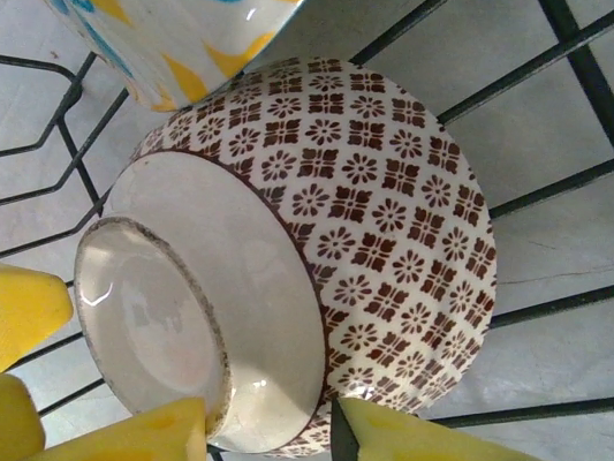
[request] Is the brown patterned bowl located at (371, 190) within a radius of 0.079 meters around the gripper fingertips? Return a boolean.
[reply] True
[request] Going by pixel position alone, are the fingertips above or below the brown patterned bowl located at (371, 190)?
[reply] Below
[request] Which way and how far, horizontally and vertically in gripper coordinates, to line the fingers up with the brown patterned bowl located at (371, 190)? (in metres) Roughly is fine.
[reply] 0.02 meters to the right, 0.05 meters up
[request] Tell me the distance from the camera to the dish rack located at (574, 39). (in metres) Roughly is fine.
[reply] 0.10 meters
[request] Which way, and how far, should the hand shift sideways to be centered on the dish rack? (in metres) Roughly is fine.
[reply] 0.07 meters to the right
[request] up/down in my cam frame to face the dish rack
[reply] Up
